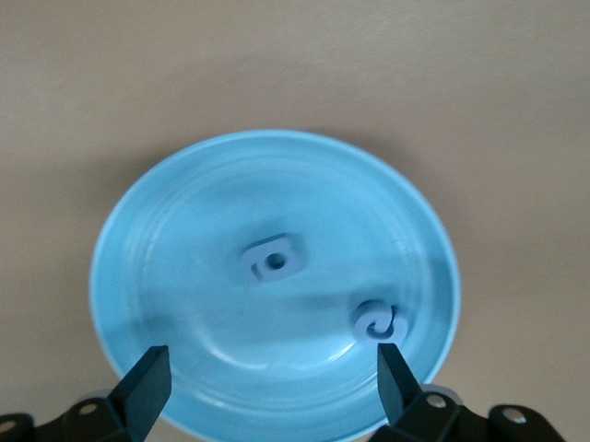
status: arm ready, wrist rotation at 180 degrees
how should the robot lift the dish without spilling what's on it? grip it by the rim and keep it level so the small pieces don't slide off.
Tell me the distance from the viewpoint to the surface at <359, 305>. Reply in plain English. It's 8.3 in away.
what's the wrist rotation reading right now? 180 degrees
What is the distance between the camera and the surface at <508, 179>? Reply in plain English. 7.6 in from the camera.
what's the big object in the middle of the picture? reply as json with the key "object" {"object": "plate"}
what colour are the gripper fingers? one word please black
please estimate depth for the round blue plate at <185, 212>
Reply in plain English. The depth is 7.7 in.
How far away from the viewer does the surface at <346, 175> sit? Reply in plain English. 7.2 in, roughly.
